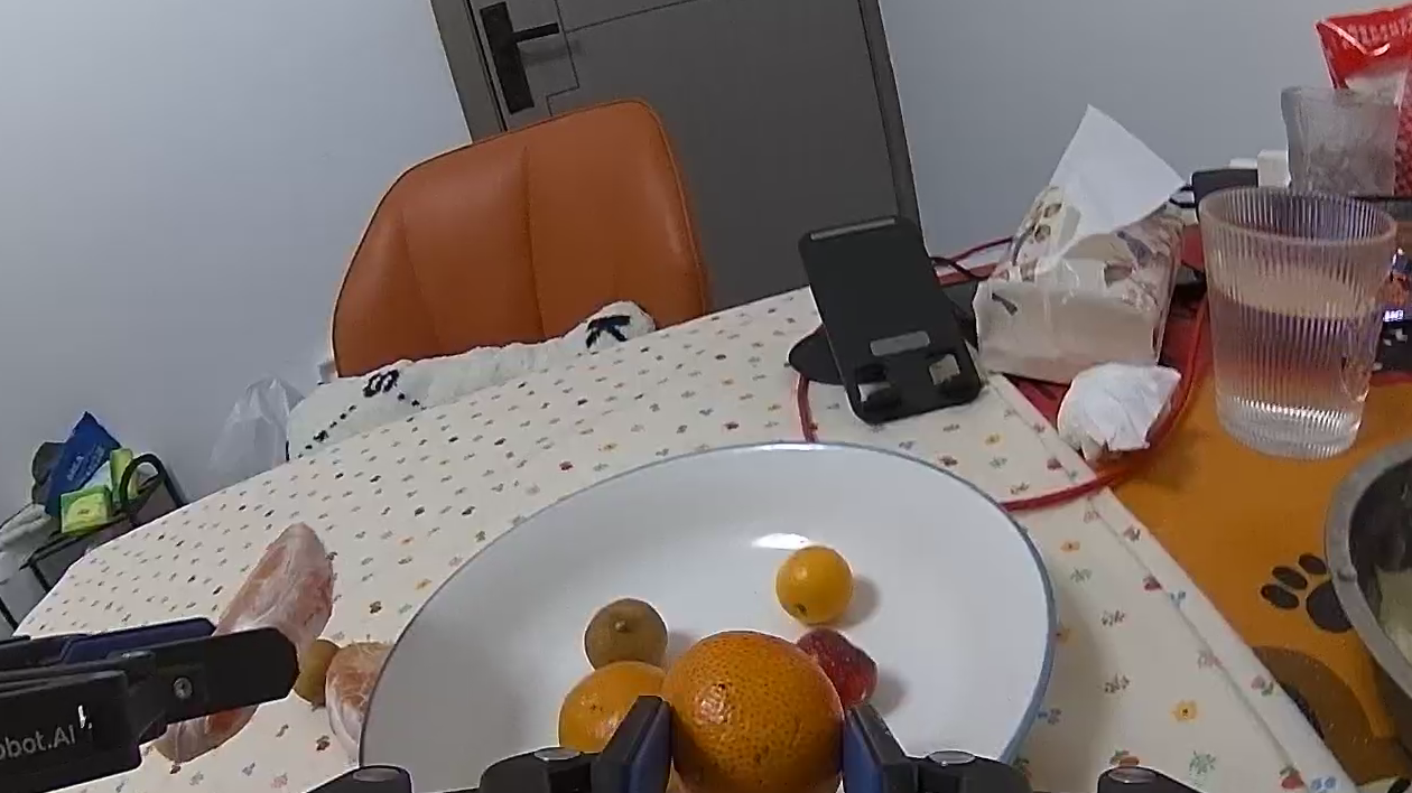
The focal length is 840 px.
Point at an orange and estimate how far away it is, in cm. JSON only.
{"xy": [759, 717], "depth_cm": 13.1}
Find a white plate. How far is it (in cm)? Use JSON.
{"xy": [951, 610], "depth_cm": 24.7}
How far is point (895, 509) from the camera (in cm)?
28.1
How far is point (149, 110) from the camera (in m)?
1.279
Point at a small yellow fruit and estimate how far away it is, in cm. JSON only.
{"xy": [815, 585], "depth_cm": 26.6}
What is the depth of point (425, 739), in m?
0.238
